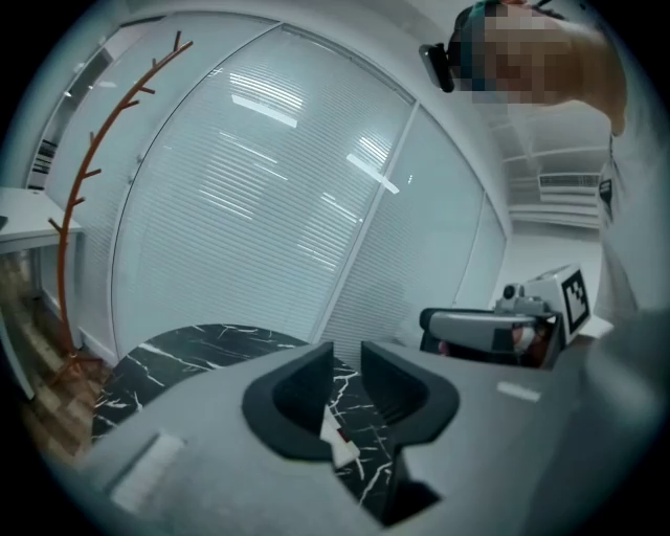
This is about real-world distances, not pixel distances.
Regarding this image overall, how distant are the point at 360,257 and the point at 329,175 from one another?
1.426 ft

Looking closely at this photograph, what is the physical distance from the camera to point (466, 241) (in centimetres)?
120.0

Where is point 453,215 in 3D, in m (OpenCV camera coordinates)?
(0.936, -0.422, 1.065)

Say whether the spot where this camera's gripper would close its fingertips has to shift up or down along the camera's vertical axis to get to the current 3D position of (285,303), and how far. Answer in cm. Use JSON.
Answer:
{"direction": "down", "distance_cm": 11.7}

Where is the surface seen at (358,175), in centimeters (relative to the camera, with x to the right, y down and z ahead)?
(11.0, -47.2, 73.5)

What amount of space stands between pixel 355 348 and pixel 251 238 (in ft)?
2.791

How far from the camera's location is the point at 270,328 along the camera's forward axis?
2.356 feet

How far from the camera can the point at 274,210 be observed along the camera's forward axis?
0.636m

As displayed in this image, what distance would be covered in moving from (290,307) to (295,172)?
0.632 metres

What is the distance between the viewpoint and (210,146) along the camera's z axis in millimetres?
470

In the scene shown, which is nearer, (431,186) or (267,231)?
(267,231)

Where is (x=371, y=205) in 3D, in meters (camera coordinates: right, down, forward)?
(0.178, -0.324, 0.784)

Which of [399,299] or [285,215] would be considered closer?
[285,215]

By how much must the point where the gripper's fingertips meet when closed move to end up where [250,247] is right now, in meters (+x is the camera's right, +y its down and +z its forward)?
(-0.380, -0.140, 0.519)

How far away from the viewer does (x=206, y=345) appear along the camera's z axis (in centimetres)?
41.7

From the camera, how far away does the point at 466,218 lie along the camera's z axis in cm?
114.8

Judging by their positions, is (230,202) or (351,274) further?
(351,274)

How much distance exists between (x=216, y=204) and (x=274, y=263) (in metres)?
0.361

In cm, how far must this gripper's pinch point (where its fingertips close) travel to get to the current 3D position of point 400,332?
113.4

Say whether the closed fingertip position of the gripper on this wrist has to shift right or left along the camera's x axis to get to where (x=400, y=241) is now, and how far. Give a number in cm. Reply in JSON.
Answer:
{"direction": "right", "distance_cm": 36.9}

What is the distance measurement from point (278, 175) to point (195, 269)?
551 millimetres

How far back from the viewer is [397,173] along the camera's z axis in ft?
2.646

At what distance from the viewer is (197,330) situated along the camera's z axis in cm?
45.2

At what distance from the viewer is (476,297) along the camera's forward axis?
1516 millimetres

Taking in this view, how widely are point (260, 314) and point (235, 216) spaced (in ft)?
1.504
